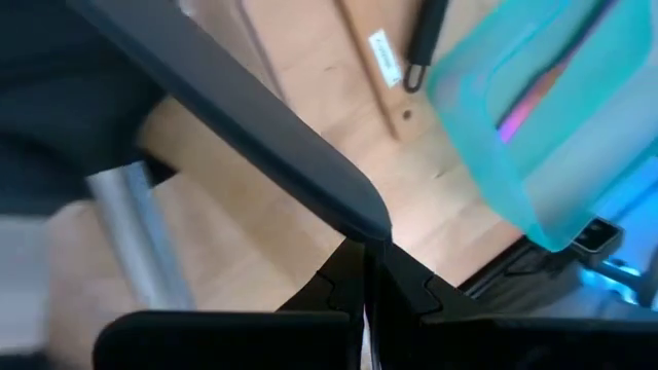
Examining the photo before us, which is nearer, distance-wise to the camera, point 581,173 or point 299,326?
point 299,326

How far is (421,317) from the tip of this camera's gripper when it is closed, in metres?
0.052

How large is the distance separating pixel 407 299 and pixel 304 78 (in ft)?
0.588

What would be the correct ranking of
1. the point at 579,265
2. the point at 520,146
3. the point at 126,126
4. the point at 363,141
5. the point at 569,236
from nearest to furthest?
1. the point at 126,126
2. the point at 363,141
3. the point at 569,236
4. the point at 520,146
5. the point at 579,265

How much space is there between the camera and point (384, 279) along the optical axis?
3.09 inches

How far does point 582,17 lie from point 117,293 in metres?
0.426

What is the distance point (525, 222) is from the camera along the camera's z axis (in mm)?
265

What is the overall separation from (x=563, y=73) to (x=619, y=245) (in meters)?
0.193

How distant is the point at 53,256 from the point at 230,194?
107 millimetres

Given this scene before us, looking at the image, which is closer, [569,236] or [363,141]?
[363,141]

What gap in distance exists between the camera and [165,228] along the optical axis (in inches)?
8.42

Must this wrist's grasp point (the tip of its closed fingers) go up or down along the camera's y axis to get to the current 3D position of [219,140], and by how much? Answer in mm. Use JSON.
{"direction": "up", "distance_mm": 49}

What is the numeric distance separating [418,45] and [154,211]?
0.202 m

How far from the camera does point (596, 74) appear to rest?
321mm

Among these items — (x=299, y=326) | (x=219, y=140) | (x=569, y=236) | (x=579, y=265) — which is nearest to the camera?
(x=299, y=326)

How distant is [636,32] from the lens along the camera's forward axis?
1.049 feet

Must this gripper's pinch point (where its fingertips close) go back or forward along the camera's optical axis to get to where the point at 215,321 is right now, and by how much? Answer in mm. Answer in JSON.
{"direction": "back", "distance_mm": 75}

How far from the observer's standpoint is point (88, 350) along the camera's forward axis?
8.86 inches

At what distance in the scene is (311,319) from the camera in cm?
3.5

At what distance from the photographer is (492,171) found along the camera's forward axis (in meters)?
0.253

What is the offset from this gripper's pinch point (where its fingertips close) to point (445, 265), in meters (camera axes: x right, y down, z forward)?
(0.106, 0.060, 0.230)

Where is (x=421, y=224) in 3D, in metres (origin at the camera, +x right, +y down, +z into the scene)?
(0.081, 0.033, 0.303)

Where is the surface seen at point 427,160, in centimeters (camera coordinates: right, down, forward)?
(7.9, -2.3, 27.7)

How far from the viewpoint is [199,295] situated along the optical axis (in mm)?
243

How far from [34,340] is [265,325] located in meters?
0.261

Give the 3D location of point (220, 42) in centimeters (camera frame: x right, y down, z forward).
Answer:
(-6.3, -8.3, 18.8)

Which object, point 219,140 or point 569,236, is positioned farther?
point 569,236
